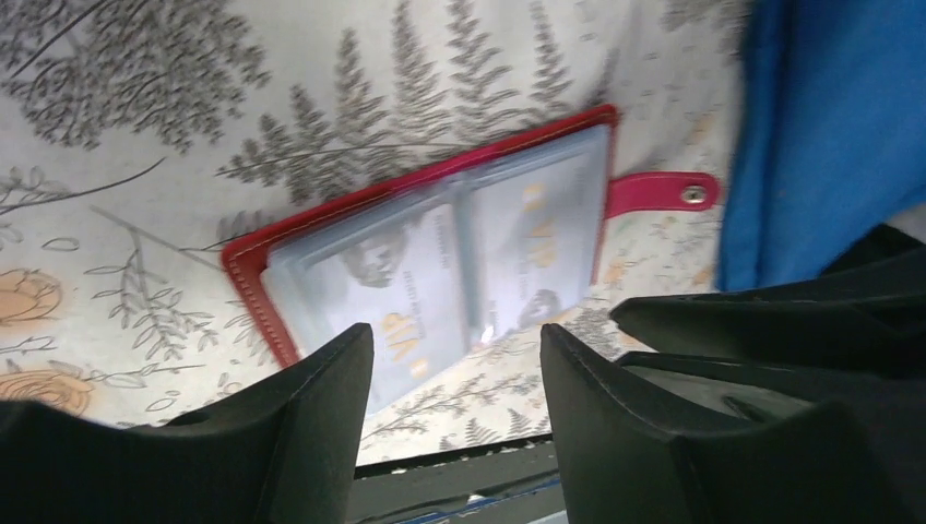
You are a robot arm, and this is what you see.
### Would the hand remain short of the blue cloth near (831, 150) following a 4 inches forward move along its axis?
yes

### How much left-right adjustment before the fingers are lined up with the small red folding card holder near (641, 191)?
3.5 inches right

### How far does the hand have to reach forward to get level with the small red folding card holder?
3.7 inches

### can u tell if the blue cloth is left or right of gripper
right

